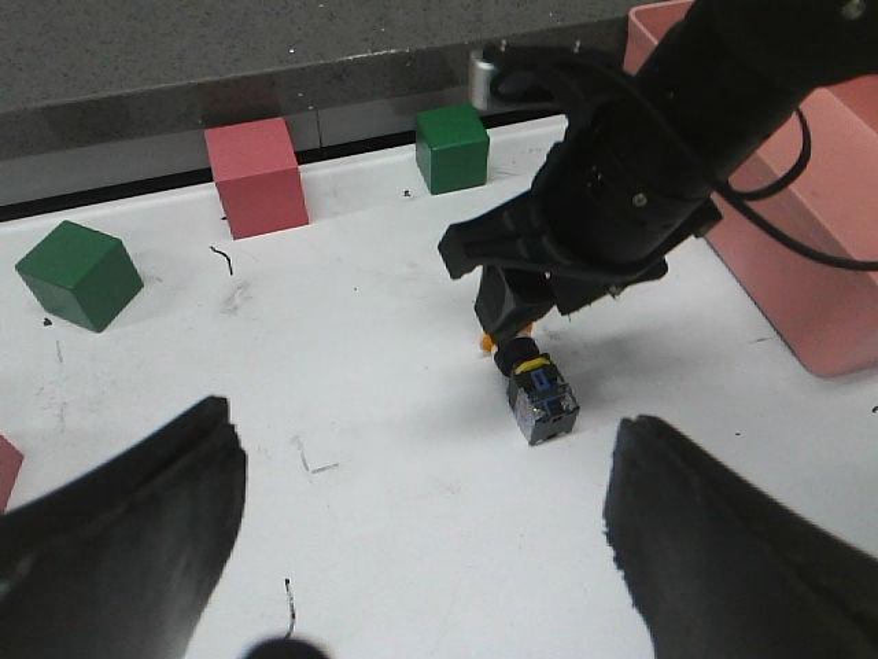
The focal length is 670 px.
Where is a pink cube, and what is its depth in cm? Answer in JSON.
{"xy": [251, 154], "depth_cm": 48.4}
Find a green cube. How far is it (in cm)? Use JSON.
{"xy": [80, 273], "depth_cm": 42.7}
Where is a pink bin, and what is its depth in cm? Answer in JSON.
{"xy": [821, 308], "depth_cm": 41.9}
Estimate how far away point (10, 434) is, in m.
0.409
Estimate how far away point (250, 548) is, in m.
0.369
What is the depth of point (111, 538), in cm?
7.4
